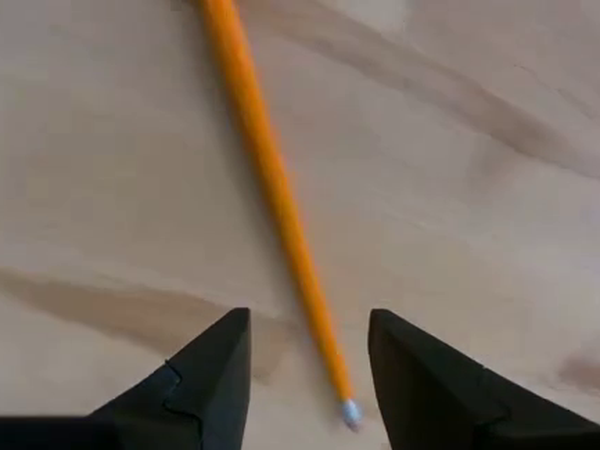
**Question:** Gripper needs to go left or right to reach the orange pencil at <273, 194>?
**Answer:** left

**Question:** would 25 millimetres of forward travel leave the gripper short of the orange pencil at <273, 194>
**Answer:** Yes

